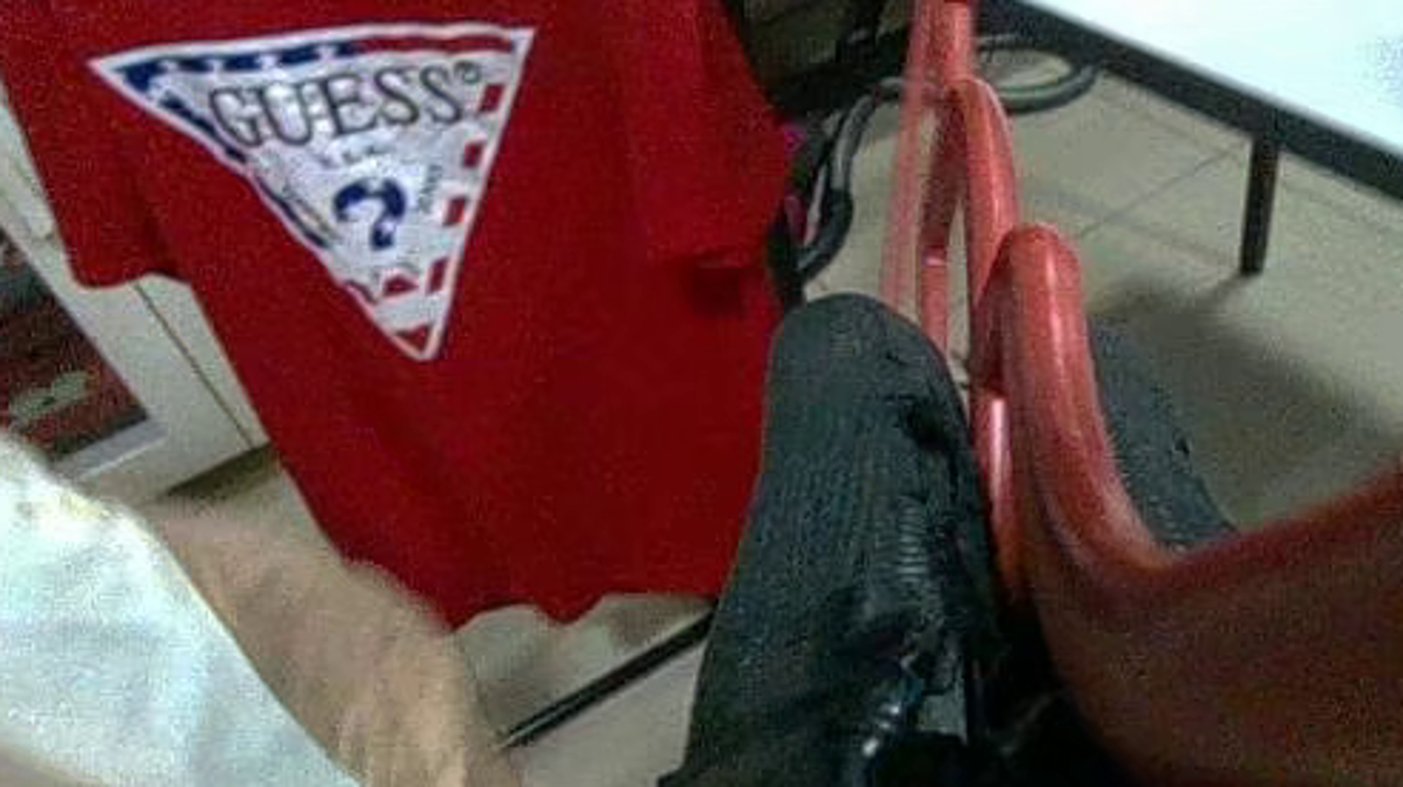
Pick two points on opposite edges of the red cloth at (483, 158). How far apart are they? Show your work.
Actual size: about 39.9 cm
Edges: (65, 242), (762, 103)
Apparent size = sqrt((762 - 65)^2 + (242 - 103)^2) = 711 px
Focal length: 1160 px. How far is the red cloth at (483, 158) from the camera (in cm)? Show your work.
Distance from the camera = focal length * actual size / apparent size = 1160 * 39.9 / 711 = 65.1 cm
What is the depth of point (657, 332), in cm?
75.1
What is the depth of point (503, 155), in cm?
66.6
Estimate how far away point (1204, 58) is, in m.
0.419
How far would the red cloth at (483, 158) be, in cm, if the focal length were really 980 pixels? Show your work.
Distance from the camera = focal length * actual size / apparent size = 980 * 39.9 / 711 = 55.0 cm
